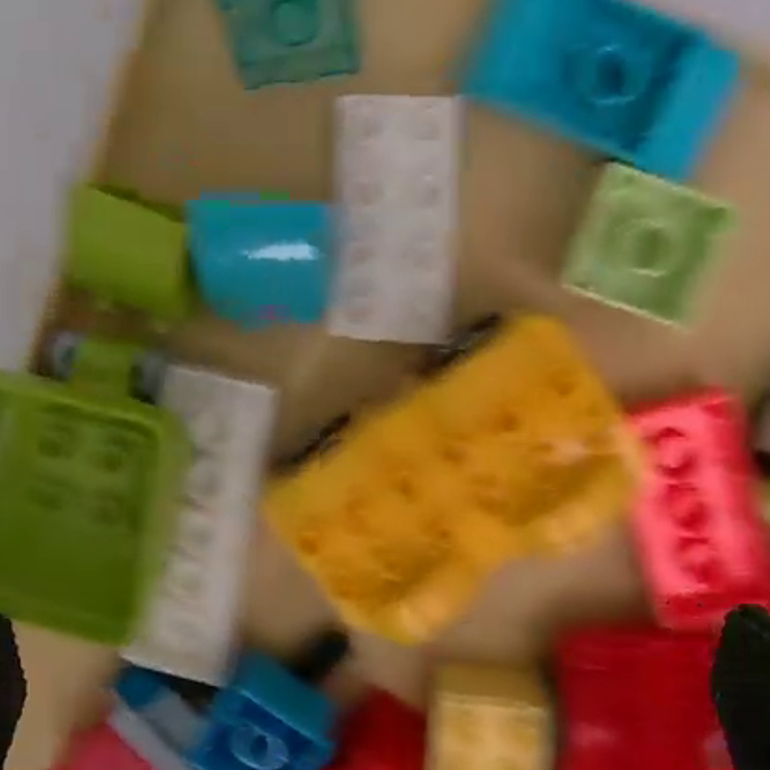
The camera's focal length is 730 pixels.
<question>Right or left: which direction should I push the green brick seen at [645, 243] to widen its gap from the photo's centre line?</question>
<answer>Right.</answer>
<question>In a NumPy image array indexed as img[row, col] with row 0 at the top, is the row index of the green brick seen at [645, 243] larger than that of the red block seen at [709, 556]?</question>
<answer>No.</answer>
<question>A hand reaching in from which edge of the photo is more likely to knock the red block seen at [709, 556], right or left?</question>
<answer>Right.</answer>
